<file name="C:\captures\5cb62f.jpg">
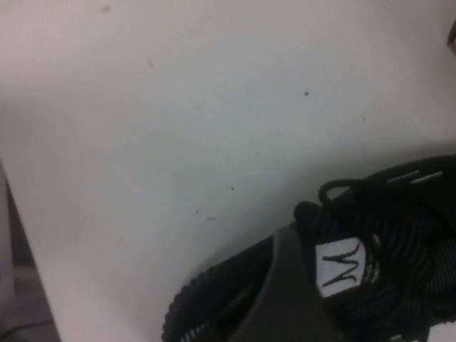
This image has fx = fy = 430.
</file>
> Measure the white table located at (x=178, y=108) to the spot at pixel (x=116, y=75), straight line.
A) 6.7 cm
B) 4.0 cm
A
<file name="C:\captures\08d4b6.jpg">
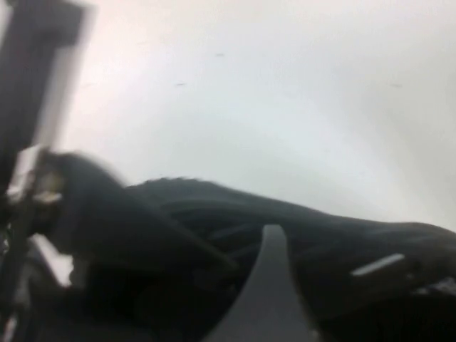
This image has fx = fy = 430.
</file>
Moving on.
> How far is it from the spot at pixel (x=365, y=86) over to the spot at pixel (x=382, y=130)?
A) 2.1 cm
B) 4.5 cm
B
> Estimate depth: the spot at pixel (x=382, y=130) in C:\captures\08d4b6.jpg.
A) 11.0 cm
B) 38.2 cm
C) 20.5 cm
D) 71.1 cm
B
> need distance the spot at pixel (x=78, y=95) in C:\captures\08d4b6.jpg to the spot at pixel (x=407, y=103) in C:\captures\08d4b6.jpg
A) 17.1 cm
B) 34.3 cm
B
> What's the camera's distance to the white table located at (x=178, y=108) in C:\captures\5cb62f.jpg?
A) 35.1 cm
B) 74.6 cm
A
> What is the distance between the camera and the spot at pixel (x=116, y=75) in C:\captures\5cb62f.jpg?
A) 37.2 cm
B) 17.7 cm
A
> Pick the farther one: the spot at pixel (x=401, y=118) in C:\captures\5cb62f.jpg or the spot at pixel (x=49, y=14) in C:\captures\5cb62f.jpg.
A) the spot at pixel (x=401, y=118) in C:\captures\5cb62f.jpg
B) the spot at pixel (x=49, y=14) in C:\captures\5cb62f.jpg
B
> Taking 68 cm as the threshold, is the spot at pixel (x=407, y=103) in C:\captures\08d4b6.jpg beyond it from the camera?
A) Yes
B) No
B
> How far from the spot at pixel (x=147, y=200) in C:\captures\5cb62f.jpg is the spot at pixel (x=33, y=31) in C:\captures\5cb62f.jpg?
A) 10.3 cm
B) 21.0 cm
B
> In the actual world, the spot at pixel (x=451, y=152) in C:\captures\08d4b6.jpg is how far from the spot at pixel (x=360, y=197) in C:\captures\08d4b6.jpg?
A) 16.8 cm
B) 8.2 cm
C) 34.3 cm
B
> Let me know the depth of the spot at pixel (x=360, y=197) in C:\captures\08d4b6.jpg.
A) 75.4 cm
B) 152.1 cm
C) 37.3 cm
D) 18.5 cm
C
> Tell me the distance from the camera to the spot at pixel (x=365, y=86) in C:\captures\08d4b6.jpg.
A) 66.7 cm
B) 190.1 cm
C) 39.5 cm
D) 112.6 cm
C
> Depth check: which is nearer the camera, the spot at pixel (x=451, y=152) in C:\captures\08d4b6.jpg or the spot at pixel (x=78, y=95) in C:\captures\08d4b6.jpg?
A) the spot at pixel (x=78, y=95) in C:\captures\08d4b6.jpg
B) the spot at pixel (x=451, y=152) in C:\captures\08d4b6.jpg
B
